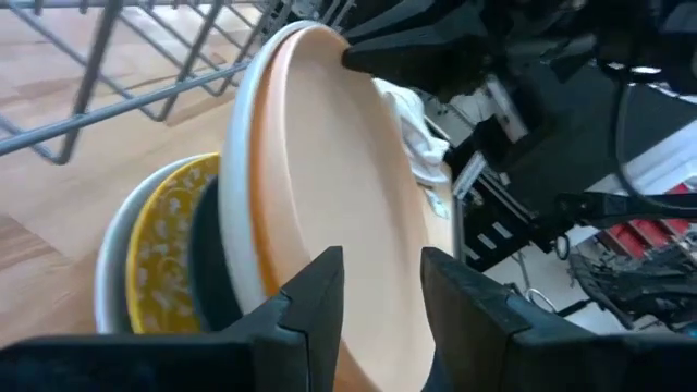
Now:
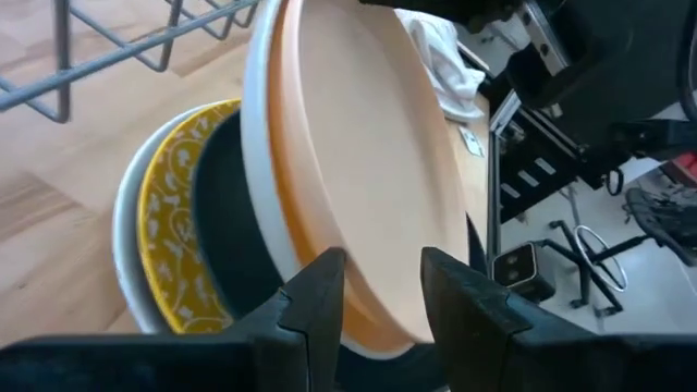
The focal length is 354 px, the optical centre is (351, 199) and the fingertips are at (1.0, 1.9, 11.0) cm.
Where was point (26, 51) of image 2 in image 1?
[18, 90]
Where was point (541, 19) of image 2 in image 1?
[503, 93]
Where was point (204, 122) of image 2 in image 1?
[196, 172]
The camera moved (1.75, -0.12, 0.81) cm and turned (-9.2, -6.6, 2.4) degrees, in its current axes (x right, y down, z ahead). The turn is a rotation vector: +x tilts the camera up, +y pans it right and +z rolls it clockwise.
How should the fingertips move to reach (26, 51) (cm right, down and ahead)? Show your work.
In image 1: (18, 90)
Lens distortion: small
With the camera's turn undone = (18, 90) rotated by (9.2, 6.6, -2.4) degrees = (66, 51)
Disparity in x = 66 − 26 = 40 px
Pixels from centre = 66 − 351 = -285 px
Depth = (focal length × move right − pixels from centre × move ahead) / disparity = (354 × 1.75 − (-285) × 0.81) / 40 = (619.5 − (-230.85)) / 40 = 850.35 / 40 = 21.3 cm
Right of the camera ≈ -19.8 cm
Down from the camera ≈ -9.0 cm
From the fingertips = (right, down, depth) − fingertips = (-19.8, -9.0, 21.3) − (1.0, 1.9, 11.0) = (-20.8, -10.9, 10.3) cm
Between the fingers? no
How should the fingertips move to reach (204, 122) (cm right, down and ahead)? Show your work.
In image 1: (196, 172)
Lens distortion: small
With the camera's turn undone = (196, 172) rotated by (9.2, 6.6, -2.4) degrees = (237, 122)
Disparity in x = 237 − 204 = 33 px
Pixels from centre = 237 − 351 = -114 px
Depth = (focal length × move right − pixels from centre × move ahead) / disparity = (354 × 1.75 − (-114) × 0.81) / 33 = (619.5 − (-92.34)) / 33 = 711.84 / 33 = 21.6 cm
Right of the camera = (x − centre x) × depth / focal length = (204 − 351) × 21.6 / 354 = -9.0 cm
Down from the camera = (y − centre y) × depth / focal length = (122 − 199) × 21.6 / 354 = -4.7 cm
From the fingertips = (right, down, depth) − fingertips = (-9.0, -4.7, 21.6) − (1.0, 1.9, 11.0) = (-10.0, -6.6, 10.6) cm
Between the fingers? no
